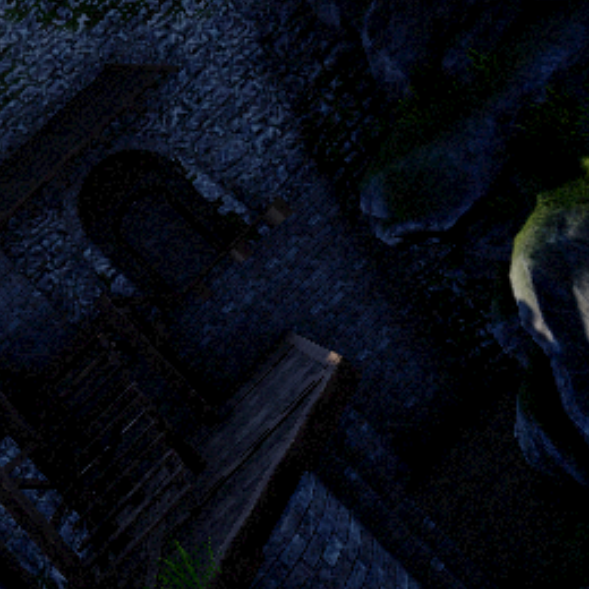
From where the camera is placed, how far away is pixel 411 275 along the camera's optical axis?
17792mm

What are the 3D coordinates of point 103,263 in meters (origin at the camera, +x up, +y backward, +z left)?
(0.79, -17.26, 4.67)

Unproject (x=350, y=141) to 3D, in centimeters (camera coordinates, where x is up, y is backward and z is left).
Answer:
(378, -1756, -130)

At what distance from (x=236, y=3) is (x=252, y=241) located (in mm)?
6223

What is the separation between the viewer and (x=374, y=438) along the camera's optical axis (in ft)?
57.2

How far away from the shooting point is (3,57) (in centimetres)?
1706

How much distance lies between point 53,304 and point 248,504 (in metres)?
10.2

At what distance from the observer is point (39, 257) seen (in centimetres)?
1728

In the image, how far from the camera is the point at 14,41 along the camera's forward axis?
17.1 metres

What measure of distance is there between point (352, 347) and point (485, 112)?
22.6 feet

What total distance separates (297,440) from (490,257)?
6.07m

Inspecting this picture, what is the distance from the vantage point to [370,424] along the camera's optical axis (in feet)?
59.9

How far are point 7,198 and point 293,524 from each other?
11.4 meters

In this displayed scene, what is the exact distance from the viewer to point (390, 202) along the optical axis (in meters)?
14.3

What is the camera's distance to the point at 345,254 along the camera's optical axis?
18.1 m

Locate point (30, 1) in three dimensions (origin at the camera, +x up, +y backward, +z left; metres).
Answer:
(7.62, -17.12, 6.86)

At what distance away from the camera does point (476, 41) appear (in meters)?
14.3

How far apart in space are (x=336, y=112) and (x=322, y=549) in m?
11.3
